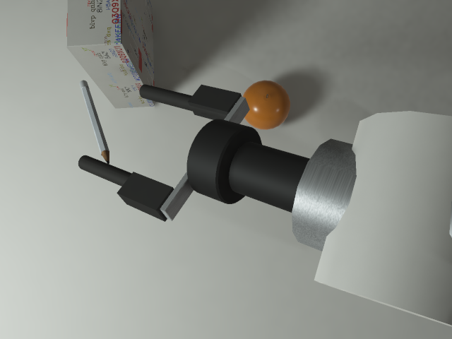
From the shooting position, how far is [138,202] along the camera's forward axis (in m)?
0.381

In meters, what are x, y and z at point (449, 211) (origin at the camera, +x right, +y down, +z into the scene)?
(0.125, 0.023, 0.257)

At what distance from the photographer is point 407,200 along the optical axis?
26.3 cm

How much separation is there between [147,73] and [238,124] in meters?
0.322

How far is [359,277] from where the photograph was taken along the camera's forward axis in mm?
264

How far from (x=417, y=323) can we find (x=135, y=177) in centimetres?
46.3

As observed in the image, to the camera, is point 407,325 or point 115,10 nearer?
point 115,10

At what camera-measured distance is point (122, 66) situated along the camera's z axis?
557mm

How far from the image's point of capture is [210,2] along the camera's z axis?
73.5 cm

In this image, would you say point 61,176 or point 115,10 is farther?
point 61,176

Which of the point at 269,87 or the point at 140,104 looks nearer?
the point at 269,87

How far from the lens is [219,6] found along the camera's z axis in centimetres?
73.3

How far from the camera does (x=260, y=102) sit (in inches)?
24.97

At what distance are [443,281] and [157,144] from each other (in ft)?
1.653

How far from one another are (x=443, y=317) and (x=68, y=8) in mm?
468

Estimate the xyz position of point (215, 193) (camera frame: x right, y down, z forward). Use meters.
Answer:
(-0.009, 0.019, 0.368)

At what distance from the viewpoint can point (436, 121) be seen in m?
0.270

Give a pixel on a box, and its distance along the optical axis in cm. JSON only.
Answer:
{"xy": [114, 46], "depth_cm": 50.6}
